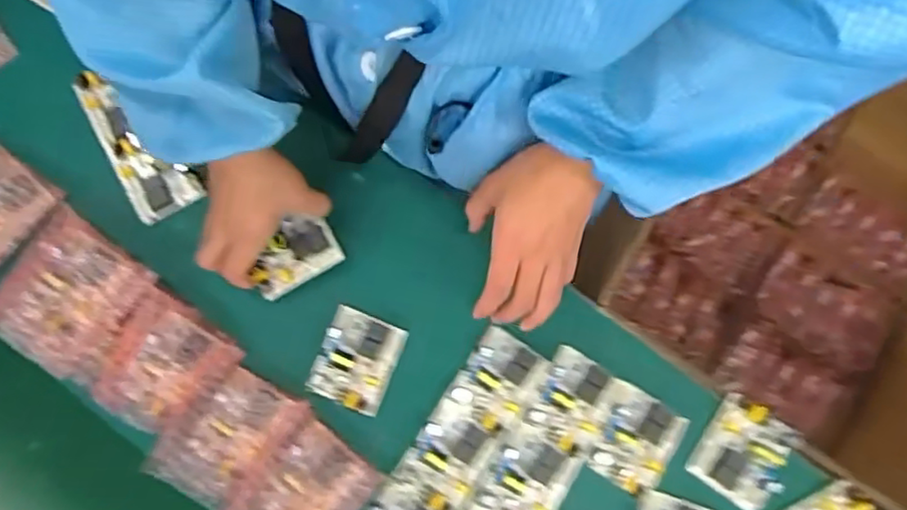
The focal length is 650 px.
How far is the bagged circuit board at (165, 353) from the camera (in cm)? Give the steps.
Edge pixels: (198, 312), (116, 416)
Real span ~ 11.6 cm
Apparent span = sqrt((198 - 116)**2 + (416 - 312)**2) = 132 px
Distance from the camera = focal length * real span / apparent span = 650 * 11.6 / 132 = 57.1 cm
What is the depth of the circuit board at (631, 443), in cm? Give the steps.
Edge pixels: (653, 397), (608, 479)
Real span ~ 8.2 cm
Apparent span = sqrt((653 - 608)**2 + (479 - 397)**2) = 94 px
Distance from the camera = focal length * real span / apparent span = 650 * 8.2 / 94 = 56.7 cm
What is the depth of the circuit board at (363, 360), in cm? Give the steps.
Edge pixels: (373, 317), (337, 404)
Real span ~ 8.5 cm
Apparent span = sqrt((373 - 337)**2 + (404 - 317)**2) = 94 px
Distance from the camera = focal length * real span / apparent span = 650 * 8.5 / 94 = 58.8 cm
